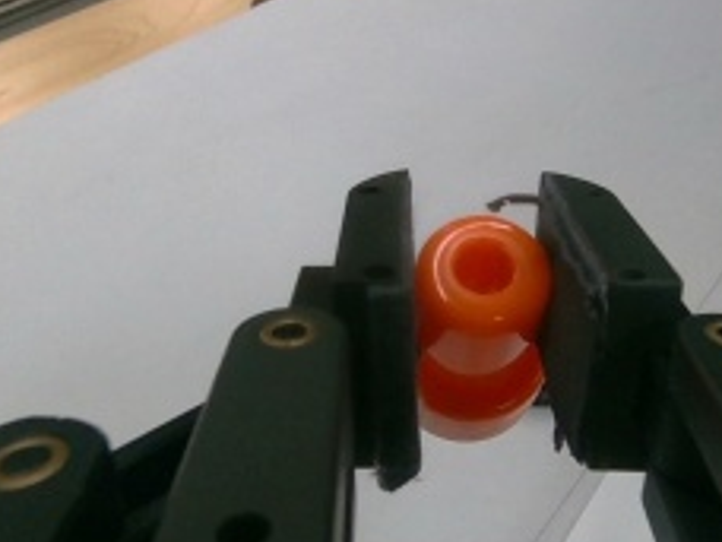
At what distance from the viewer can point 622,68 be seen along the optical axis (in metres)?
0.379

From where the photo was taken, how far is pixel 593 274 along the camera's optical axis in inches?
3.31

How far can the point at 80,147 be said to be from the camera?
32.4 centimetres

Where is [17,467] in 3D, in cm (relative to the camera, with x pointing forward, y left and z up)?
(6.3, 3.0, -1.8)

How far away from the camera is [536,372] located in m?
0.106

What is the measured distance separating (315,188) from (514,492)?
0.158 meters

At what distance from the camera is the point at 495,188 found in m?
0.310

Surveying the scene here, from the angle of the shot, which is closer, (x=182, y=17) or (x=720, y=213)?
(x=720, y=213)

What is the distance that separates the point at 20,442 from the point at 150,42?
1.296ft

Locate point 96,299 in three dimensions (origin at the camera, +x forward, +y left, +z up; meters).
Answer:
(0.266, 0.097, -0.011)

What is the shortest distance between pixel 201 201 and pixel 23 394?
105 mm

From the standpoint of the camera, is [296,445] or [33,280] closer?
[296,445]

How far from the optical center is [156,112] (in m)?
0.342

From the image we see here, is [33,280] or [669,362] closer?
[669,362]

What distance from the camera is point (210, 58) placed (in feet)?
1.221

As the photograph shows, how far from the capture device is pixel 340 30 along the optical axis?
39.5 cm

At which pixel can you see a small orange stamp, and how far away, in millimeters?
[482,328], 98 millimeters

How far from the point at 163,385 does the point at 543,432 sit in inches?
5.16
